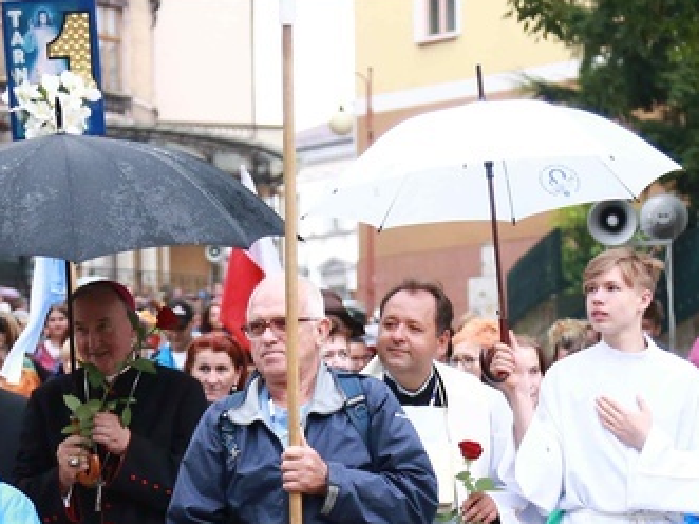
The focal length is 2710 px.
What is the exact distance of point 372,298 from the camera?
2544 inches

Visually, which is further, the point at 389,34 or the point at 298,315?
the point at 389,34

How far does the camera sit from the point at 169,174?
328 inches

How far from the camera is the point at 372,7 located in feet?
206

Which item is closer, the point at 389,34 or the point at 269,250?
the point at 269,250

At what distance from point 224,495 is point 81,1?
473cm

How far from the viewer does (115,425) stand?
8.32 m

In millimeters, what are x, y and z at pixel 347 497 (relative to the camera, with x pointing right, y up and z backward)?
(-5, -630, -7244)

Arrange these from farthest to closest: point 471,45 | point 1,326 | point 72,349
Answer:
point 471,45
point 1,326
point 72,349

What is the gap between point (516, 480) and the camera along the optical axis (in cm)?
858

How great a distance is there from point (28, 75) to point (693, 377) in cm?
445

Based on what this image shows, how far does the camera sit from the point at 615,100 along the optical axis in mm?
37470

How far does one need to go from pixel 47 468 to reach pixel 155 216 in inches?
39.8

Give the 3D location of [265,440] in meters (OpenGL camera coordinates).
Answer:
(-0.23, -0.49, -7.43)

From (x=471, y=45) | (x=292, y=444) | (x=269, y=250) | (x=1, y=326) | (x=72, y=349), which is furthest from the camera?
(x=471, y=45)

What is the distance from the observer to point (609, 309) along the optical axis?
27.9 ft

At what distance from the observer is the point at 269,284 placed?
762cm

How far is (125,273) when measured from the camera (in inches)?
2898

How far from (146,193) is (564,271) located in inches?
1414

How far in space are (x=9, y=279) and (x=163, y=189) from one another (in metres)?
64.9

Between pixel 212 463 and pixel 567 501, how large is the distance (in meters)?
1.55

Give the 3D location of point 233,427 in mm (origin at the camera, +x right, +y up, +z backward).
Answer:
(-321, -458, -7477)

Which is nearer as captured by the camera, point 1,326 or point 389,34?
point 1,326
